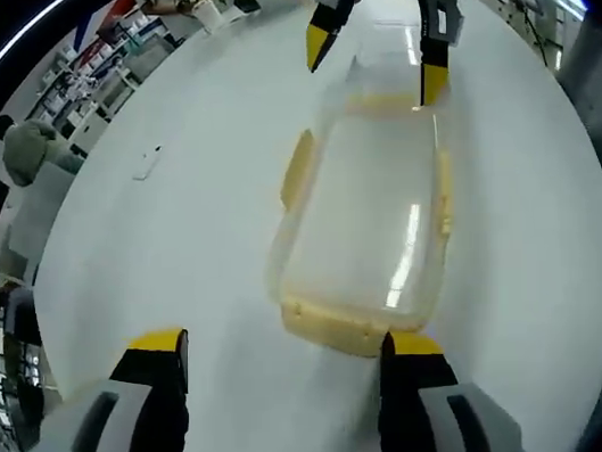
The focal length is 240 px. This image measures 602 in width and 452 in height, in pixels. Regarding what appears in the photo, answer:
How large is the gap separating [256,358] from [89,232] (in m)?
0.397

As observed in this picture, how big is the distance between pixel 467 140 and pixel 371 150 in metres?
0.085

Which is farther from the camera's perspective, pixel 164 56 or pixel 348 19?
pixel 164 56

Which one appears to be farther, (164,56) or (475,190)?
(164,56)

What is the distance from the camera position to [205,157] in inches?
9.78

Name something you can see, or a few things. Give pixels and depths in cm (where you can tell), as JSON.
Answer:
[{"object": "clear container", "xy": [370, 224]}, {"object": "table", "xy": [176, 247], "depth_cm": 20.6}]

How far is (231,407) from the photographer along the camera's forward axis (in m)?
0.129

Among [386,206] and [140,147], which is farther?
[140,147]

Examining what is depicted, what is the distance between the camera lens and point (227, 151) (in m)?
0.238

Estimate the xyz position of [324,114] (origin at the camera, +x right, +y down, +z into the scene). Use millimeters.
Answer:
(24, -106, 213)

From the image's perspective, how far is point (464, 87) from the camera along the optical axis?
0.174 m

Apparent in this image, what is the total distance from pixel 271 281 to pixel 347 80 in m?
0.221

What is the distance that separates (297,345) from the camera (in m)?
0.137

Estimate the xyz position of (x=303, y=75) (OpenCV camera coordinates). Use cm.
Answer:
(0.5, -18.7, 25.9)

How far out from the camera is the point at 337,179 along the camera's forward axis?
0.177 metres

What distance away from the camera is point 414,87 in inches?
7.61

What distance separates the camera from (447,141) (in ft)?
0.519

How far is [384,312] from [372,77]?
22.9 cm
